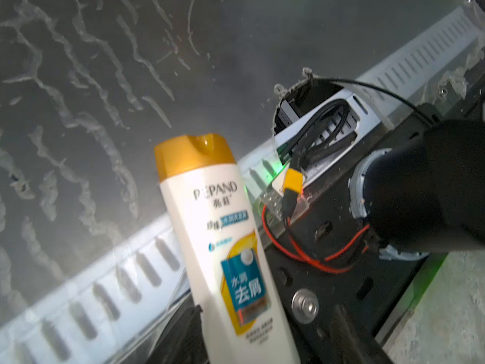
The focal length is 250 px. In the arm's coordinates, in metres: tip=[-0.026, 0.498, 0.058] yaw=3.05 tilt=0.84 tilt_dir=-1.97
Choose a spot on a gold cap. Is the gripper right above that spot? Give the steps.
Gold cap: at (187, 153)
Spot straight below the gripper: (252, 313)
Gap right in the picture ≈ -0.034 m
Gap up in the picture ≈ 0.064 m
Picture right, in the arm's axes = (cos(yaw), sin(yaw)) = (cos(3.05), sin(3.05)) = (-0.996, 0.091)
Picture up, in the arm's axes = (-sin(yaw), cos(yaw)) = (-0.091, -0.996)
Move = gap right · picture right + gap up · picture up = -0.034 · (-0.996, 0.091) + 0.064 · (-0.091, -0.996) = (0.028, -0.067) m
Goal = tip + move = (-0.026, 0.498) + (0.028, -0.067) = (0.002, 0.431) m
Distance to move = √(0.028² + (-0.067)²) = 0.073 m
Lined up (within 0.02 m)? 0.073 ≥ 0.02, so no
